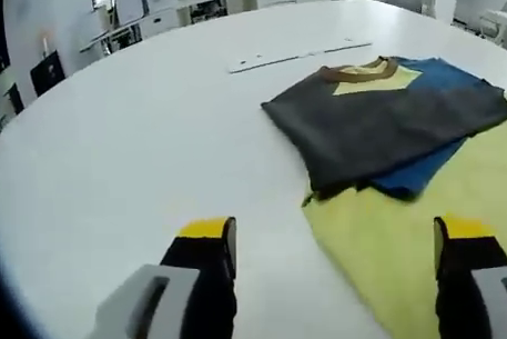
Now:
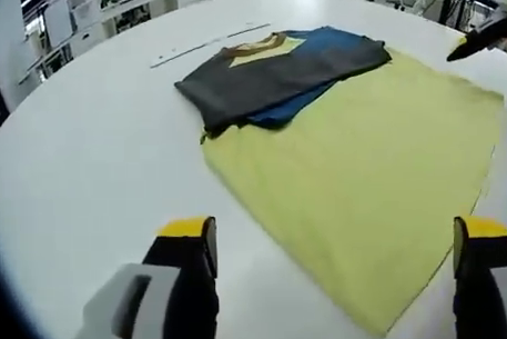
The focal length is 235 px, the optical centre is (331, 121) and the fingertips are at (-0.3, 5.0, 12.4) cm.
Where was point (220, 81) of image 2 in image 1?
[323, 114]
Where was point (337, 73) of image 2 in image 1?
[467, 127]
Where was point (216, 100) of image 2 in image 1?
[324, 143]
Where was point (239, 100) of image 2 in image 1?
[356, 150]
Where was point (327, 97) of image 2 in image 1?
[459, 158]
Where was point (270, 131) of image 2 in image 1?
[399, 202]
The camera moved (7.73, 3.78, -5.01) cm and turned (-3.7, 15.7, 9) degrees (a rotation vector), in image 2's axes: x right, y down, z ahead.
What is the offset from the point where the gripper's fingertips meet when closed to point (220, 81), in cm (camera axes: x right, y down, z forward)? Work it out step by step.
Same point in image 1: (323, 114)
Lens distortion: too large to triangulate
Estimated depth ≈ 30.4 cm
Right of the camera ≈ -15.9 cm
Down from the camera ≈ -5.6 cm
Offset = (right, down, depth) − fingertips = (-15.9, -5.6, 30.4) − (-0.3, 5.0, 12.4) = (-15.6, -10.6, 18.0) cm
Would the fingertips close on that exact spot? no
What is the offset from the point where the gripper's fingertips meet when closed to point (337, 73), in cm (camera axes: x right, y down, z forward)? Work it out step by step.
Same point in image 1: (467, 127)
Lens distortion: too large to triangulate
Estimated depth ≈ 32.4 cm
Right of the camera = (x − centre x) × depth / focal length = (337 − 331) × 32.4 / 235 = 0.8 cm
Down from the camera = (y − centre y) × depth / focal length = (73 − 121) × 32.4 / 235 = -6.6 cm
Offset = (right, down, depth) − fingertips = (0.8, -6.6, 32.4) − (-0.3, 5.0, 12.4) = (1.1, -11.6, 20.0) cm
Would the fingertips close on that exact spot? no
